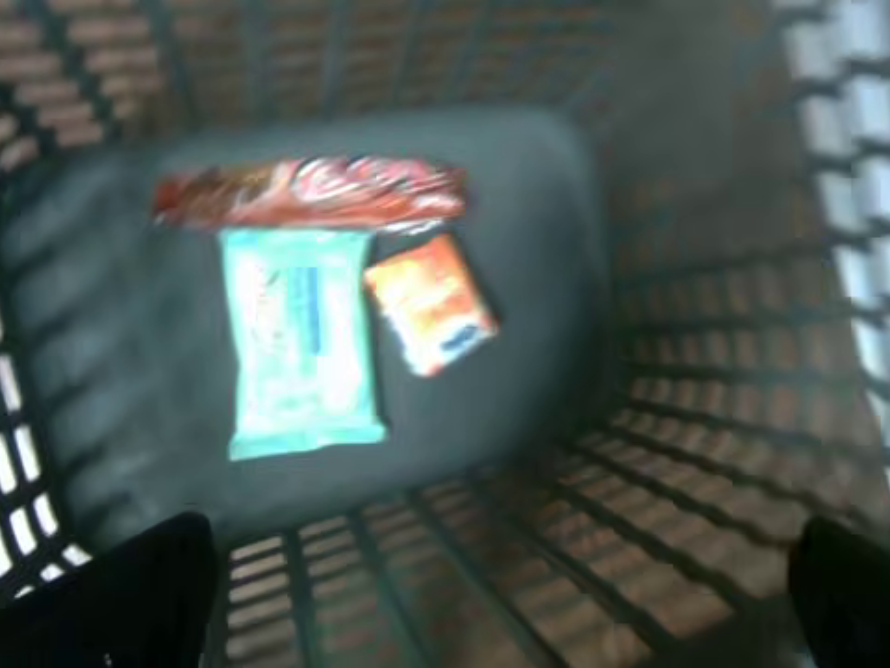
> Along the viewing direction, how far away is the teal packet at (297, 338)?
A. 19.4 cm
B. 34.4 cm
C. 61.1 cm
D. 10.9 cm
B. 34.4 cm
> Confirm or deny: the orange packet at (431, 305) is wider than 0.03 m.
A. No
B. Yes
B. Yes
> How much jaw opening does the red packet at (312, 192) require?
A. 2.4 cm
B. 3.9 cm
B. 3.9 cm
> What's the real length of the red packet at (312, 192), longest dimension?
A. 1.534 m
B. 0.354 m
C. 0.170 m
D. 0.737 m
C. 0.170 m
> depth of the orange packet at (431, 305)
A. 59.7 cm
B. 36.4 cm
B. 36.4 cm
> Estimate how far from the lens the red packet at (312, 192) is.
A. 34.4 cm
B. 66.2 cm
A. 34.4 cm
